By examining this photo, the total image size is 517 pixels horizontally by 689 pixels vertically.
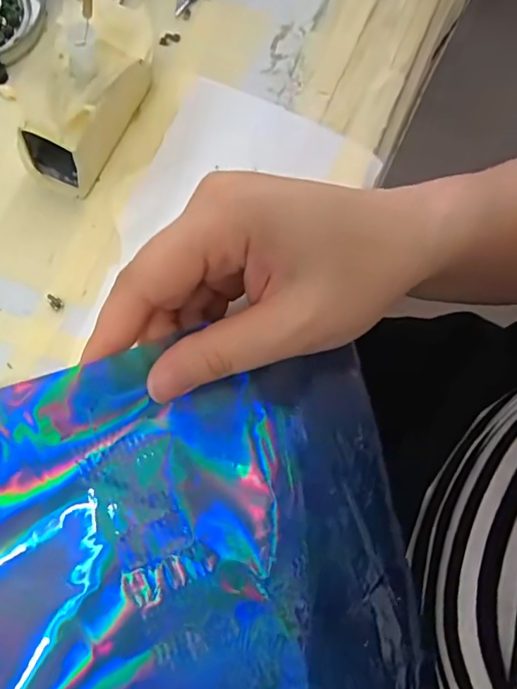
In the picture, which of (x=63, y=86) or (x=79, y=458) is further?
(x=63, y=86)

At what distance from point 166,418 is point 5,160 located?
6.72 inches

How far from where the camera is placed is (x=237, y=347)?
0.611ft

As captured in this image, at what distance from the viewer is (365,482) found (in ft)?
0.911

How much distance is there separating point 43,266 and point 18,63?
11.6 centimetres

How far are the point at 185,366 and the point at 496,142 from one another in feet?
5.736

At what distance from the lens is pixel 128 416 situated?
0.185m

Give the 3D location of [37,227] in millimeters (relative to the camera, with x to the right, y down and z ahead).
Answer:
(-113, -56, 255)

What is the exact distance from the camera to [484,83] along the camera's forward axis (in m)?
1.572

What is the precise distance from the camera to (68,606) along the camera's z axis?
0.491 feet

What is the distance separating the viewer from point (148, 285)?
0.576 feet

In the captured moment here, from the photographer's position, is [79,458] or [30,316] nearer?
[79,458]

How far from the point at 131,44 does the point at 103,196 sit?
6.5 cm

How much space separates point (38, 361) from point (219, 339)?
0.096 metres

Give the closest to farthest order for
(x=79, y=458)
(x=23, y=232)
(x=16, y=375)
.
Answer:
(x=79, y=458)
(x=16, y=375)
(x=23, y=232)

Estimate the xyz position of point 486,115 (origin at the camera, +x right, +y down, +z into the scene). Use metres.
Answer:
(0.575, -0.574, 1.655)

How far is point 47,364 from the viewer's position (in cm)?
22.5

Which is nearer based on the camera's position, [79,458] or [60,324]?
[79,458]

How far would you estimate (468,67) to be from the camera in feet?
5.010

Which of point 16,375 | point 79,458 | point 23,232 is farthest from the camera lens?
point 23,232

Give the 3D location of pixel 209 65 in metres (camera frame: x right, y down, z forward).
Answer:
(-0.031, -0.140, 0.301)

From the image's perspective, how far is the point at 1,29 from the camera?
0.956 feet

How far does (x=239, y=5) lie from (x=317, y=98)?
7.1 centimetres
